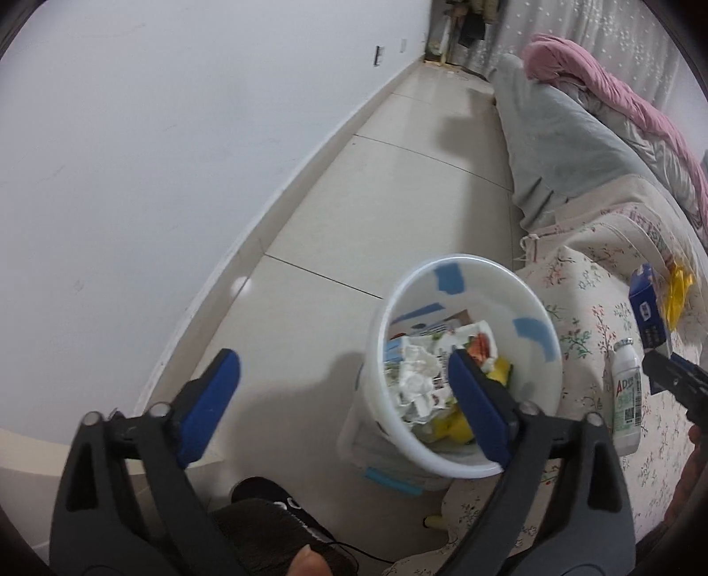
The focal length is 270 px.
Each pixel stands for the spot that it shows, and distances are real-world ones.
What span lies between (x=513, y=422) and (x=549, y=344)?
0.638 ft

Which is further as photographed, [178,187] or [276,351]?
[276,351]

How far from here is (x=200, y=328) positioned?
42.5 centimetres

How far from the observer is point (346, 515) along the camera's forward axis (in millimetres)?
329

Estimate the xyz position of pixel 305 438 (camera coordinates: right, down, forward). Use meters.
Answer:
(-0.063, 0.266, 0.399)

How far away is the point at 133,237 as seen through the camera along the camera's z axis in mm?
246

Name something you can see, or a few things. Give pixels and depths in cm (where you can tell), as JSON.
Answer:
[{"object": "bin", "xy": [398, 292], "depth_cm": 19.5}, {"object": "tiled floor", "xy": [354, 213], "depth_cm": 65.8}, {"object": "blue box", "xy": [648, 310]}]

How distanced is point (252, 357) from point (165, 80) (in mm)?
452

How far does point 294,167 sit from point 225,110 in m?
0.28

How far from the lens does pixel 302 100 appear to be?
47.8 cm

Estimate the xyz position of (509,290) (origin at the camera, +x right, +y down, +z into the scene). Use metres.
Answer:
(0.158, 0.010, 0.224)

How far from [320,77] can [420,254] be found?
0.47 m

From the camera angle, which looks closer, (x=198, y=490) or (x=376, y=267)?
(x=198, y=490)

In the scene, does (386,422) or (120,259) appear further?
(120,259)

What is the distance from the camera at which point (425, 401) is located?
21.1 centimetres

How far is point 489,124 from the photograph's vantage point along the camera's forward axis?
3.588 ft

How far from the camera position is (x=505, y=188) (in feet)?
2.60

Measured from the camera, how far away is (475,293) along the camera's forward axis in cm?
25.3
